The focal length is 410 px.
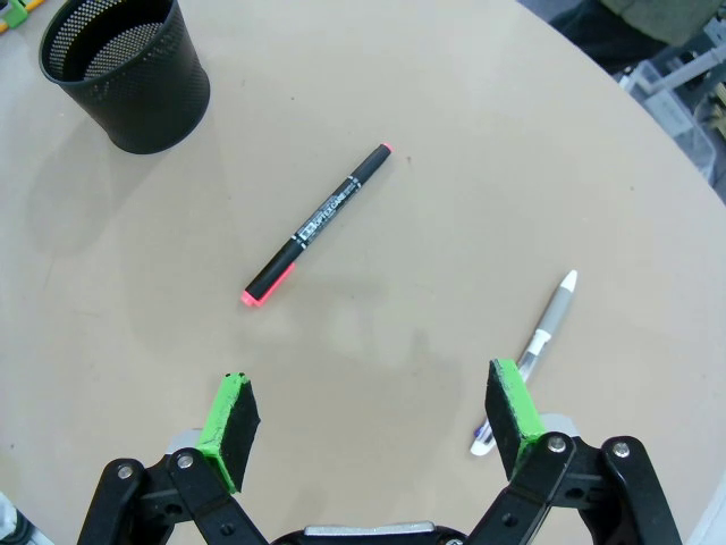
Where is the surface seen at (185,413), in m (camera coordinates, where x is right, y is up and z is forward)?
(-0.109, -0.080, 0.229)

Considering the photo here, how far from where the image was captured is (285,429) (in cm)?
23.7

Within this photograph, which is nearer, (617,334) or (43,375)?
(43,375)

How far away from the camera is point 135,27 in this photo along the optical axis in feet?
0.653

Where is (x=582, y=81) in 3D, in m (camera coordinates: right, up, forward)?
(0.190, 0.175, 0.291)

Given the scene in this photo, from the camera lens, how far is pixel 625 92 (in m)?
0.298

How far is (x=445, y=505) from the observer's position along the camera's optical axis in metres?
0.245

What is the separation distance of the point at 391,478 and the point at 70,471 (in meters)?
0.222

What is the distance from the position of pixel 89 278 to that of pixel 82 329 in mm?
34

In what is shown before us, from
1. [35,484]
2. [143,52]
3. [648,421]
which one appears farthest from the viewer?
[648,421]

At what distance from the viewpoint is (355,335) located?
0.247 m

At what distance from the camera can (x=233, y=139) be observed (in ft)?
0.811

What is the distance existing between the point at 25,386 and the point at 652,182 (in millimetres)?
524

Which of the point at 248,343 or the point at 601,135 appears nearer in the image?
the point at 248,343

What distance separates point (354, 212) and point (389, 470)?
0.538 ft

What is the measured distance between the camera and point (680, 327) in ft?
0.933

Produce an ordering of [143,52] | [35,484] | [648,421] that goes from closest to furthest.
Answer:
[143,52] < [35,484] < [648,421]

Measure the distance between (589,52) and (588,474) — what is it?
92.6cm

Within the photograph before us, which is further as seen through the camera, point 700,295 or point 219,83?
point 700,295

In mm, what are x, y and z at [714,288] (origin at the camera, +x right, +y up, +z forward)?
(341, -5, 295)

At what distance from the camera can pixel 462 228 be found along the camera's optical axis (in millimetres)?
263

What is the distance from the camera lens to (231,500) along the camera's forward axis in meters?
0.077

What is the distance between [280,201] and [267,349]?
0.090m
